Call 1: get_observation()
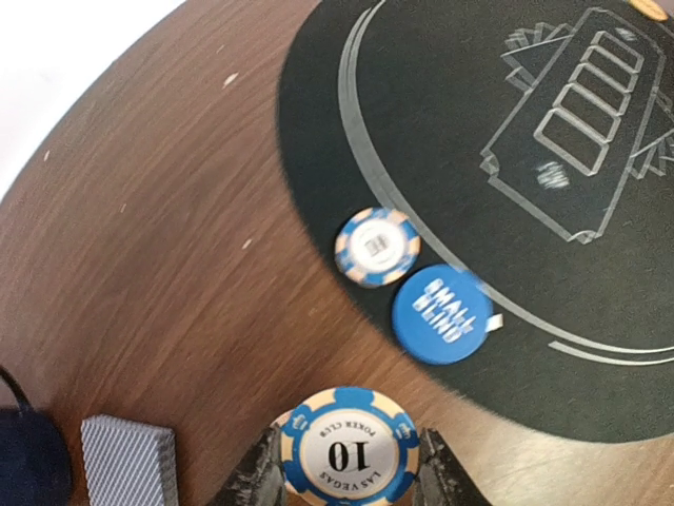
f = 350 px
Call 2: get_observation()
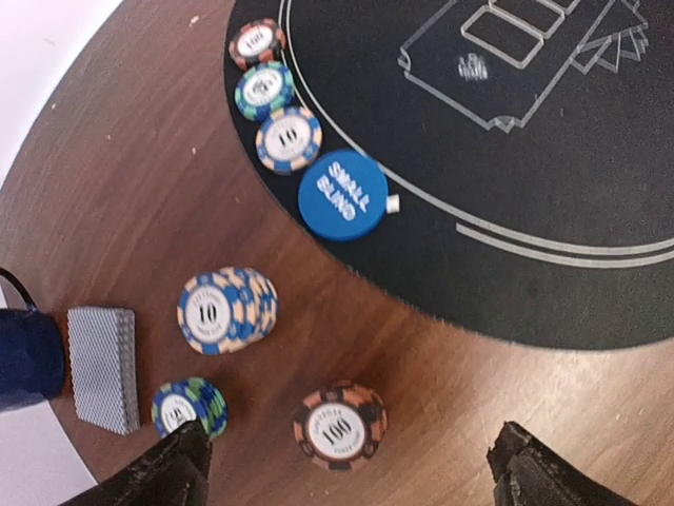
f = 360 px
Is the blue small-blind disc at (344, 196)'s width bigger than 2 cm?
Yes
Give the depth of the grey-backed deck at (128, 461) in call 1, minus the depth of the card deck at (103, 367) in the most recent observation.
-4.5 cm
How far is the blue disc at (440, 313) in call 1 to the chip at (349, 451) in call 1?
About 9.8 cm
